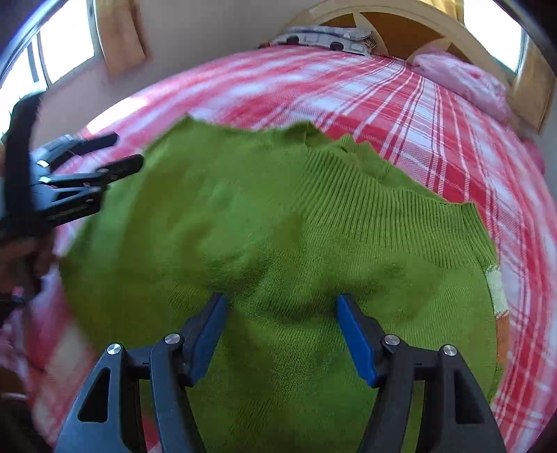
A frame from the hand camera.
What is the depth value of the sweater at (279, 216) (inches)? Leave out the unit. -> 6
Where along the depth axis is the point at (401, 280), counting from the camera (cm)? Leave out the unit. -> 12
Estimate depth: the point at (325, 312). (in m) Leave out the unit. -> 0.12
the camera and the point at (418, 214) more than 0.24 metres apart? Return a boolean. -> false
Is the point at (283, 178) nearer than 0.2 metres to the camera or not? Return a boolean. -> true
